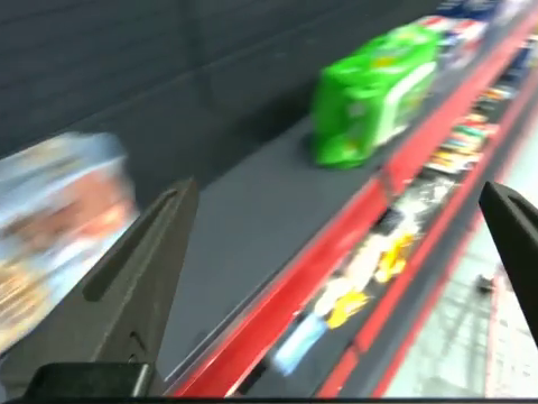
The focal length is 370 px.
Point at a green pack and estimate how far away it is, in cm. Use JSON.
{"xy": [373, 88], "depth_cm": 36.2}
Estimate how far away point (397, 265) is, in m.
0.830
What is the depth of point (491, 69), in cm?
68.8
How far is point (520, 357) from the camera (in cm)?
121.8
